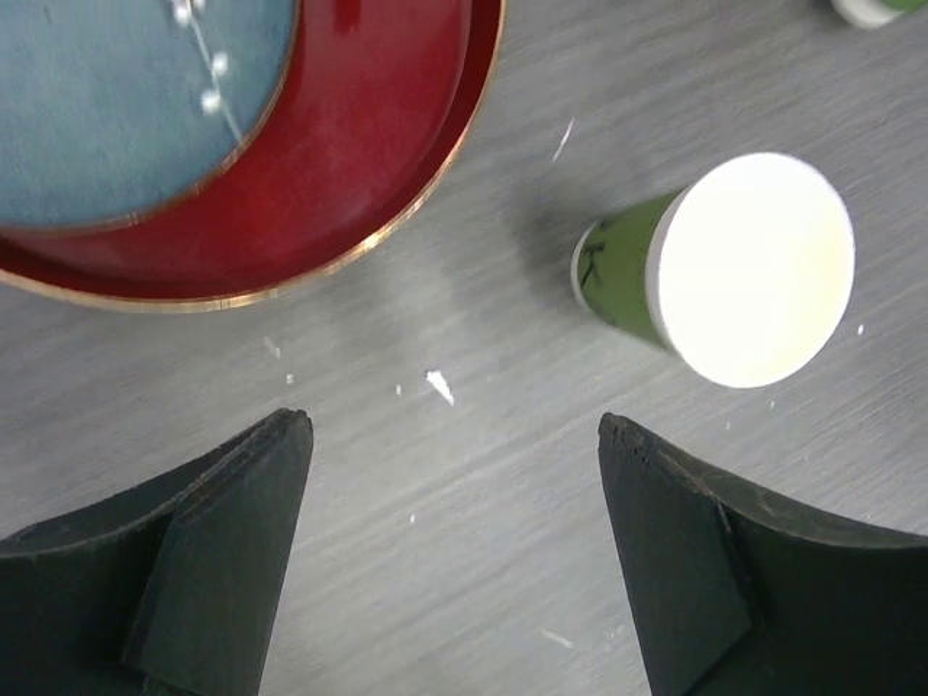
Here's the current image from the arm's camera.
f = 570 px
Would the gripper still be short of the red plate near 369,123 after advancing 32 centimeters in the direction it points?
No
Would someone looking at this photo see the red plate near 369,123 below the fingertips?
No
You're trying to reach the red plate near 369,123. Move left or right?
left
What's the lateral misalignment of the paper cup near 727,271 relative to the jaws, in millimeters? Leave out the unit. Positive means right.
103
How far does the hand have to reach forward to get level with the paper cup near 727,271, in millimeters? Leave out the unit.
78
